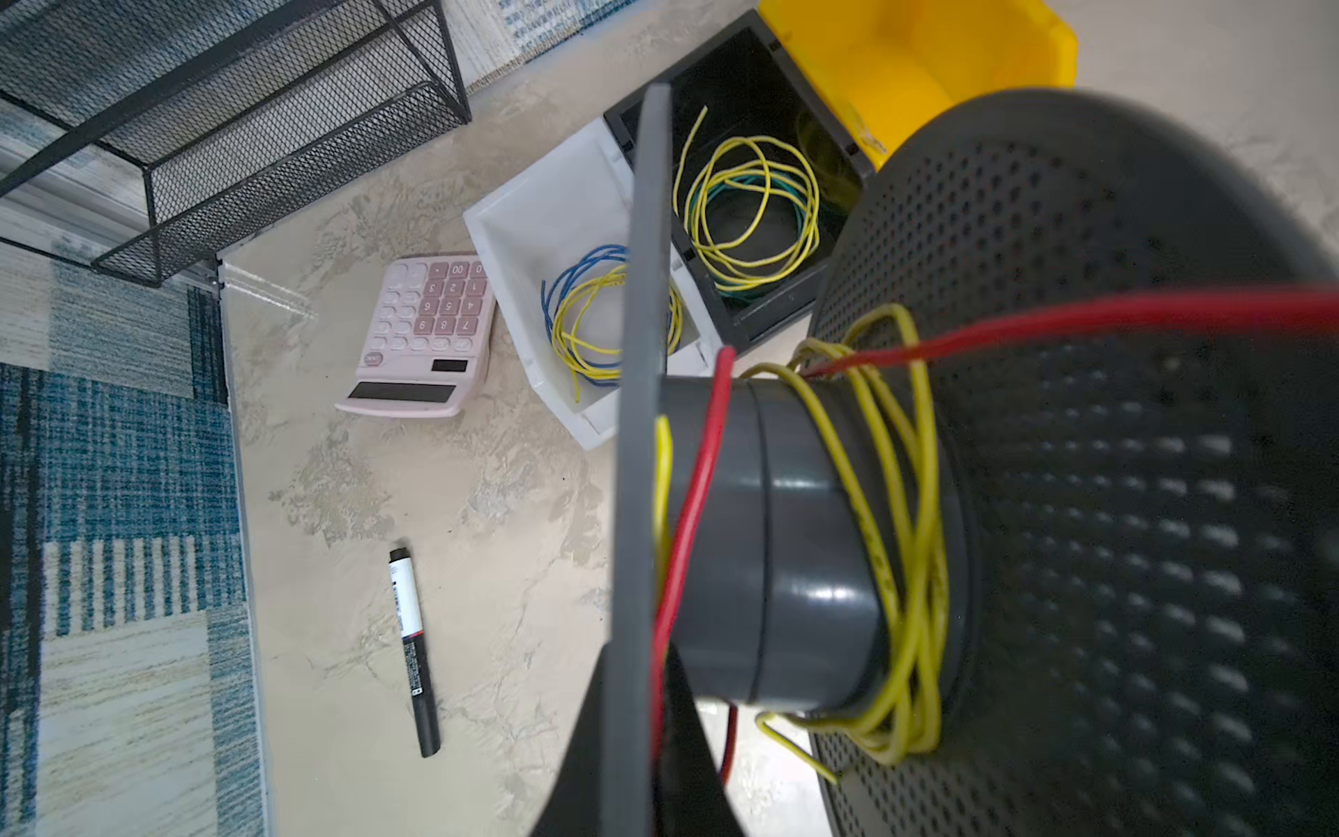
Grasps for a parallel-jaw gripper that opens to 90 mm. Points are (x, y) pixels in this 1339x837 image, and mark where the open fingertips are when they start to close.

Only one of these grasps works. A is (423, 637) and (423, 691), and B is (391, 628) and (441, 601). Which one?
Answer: B

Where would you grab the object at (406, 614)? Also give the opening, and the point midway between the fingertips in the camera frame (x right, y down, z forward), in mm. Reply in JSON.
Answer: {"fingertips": [[391, 632], [448, 659]], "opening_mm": 57, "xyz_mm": [-179, 181, 376]}

